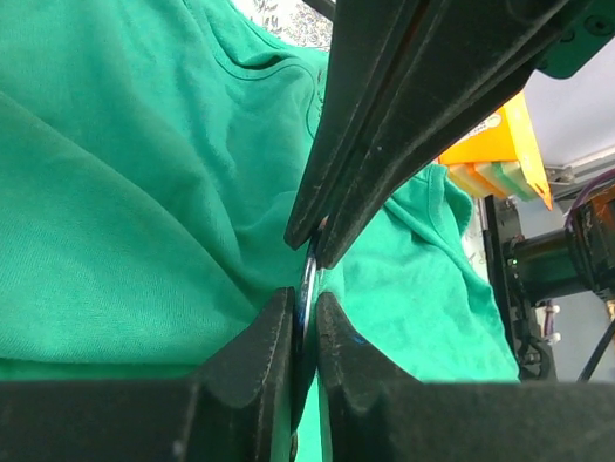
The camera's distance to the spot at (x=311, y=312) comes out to 12.4 centimetres.
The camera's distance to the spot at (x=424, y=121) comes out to 9.2 centimetres.
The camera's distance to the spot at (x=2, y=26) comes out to 16.0 centimetres.
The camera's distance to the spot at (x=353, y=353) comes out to 9.0 centimetres.
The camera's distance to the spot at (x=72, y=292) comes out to 12.1 centimetres.
